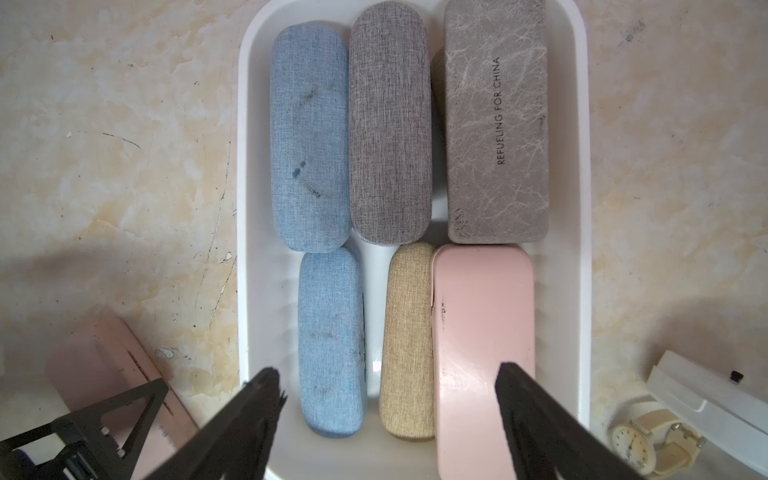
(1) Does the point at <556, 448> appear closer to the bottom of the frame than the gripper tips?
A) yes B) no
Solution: A
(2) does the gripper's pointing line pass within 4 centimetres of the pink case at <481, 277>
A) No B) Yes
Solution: A
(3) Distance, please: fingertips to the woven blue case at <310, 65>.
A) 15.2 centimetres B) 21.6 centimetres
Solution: B
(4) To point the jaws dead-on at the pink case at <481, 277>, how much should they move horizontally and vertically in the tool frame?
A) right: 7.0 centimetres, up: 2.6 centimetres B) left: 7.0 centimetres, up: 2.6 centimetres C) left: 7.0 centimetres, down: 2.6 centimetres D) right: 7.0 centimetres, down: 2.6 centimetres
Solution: D
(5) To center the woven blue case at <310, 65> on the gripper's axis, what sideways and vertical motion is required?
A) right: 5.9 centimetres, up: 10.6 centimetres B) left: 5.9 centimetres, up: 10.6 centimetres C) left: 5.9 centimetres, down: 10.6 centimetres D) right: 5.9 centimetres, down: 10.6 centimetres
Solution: B
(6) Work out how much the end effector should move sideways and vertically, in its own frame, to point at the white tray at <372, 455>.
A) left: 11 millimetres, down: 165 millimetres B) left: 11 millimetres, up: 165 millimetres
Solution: A
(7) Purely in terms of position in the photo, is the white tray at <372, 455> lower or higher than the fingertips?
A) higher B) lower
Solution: B
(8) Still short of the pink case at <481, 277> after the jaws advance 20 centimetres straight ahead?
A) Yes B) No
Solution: B
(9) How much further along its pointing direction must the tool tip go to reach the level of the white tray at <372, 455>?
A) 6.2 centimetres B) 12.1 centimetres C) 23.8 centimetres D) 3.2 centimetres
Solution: A
